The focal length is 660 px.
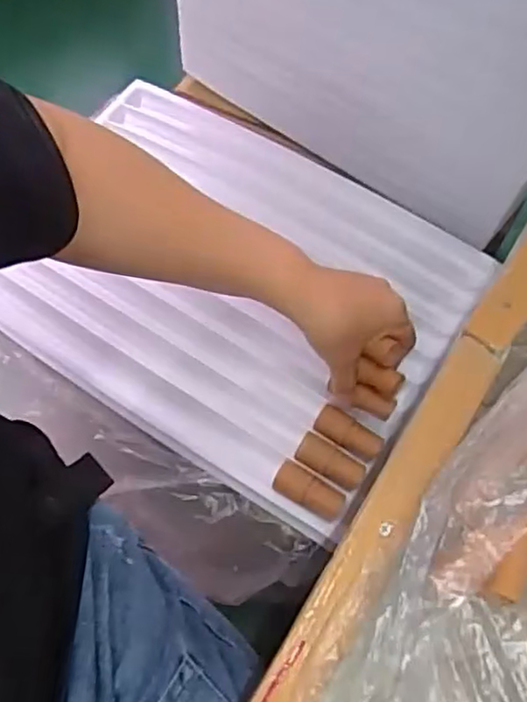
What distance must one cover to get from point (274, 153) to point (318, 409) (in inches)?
11.45

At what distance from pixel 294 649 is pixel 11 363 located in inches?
18.70

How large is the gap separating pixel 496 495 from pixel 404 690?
0.110 m

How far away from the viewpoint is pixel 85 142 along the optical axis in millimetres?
386

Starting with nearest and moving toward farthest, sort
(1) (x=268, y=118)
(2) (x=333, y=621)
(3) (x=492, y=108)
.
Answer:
(2) (x=333, y=621), (3) (x=492, y=108), (1) (x=268, y=118)

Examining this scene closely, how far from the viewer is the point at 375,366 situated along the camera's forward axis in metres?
0.522

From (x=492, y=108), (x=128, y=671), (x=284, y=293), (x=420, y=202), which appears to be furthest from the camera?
(x=420, y=202)

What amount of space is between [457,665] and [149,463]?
359 mm

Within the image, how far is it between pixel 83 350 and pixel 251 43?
414 millimetres

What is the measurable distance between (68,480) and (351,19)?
20.01 inches

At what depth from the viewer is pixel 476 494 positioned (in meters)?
0.335

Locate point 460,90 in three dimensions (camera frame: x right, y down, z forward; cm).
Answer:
(18.4, -24.5, 63.0)

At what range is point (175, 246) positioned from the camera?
1.445 feet

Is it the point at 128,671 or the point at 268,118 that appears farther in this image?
the point at 268,118

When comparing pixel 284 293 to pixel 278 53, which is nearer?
pixel 284 293

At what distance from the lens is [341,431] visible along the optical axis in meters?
0.552

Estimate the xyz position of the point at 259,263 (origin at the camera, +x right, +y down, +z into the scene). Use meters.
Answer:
(-0.004, -0.060, 0.458)

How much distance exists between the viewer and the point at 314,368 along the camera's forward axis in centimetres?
57.4

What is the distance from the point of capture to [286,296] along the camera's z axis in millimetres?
470

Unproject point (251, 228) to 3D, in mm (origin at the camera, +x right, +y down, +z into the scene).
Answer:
(-10, -83, 450)

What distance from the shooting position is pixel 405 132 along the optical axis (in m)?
0.702

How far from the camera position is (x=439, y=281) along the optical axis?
62.3cm

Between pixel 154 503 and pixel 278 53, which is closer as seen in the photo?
pixel 154 503
